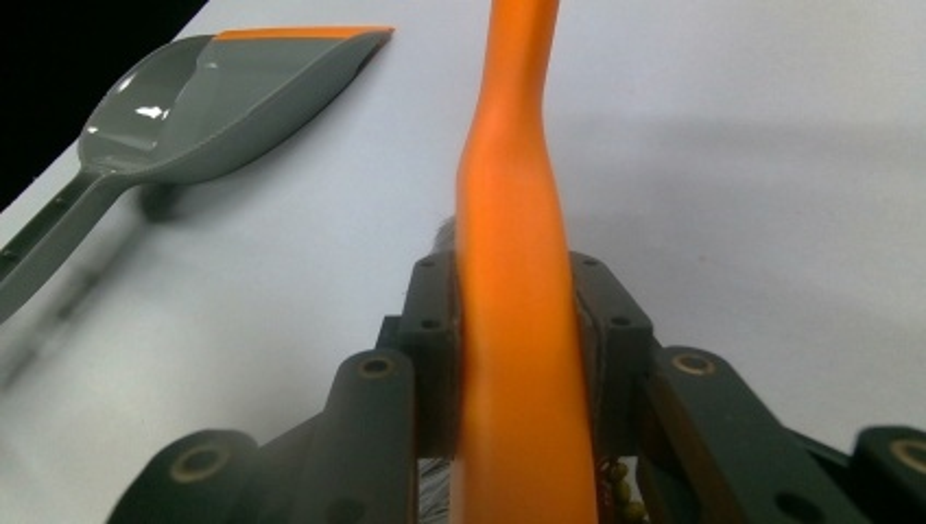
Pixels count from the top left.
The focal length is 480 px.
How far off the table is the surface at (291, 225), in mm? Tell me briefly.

The surface at (291, 225) is 0 millimetres above the table.

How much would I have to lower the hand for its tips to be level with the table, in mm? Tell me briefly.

To bring its tips level with the table, the hand must descend 39 millimetres.

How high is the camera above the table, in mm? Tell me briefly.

The lens's height over the table is 134 millimetres.

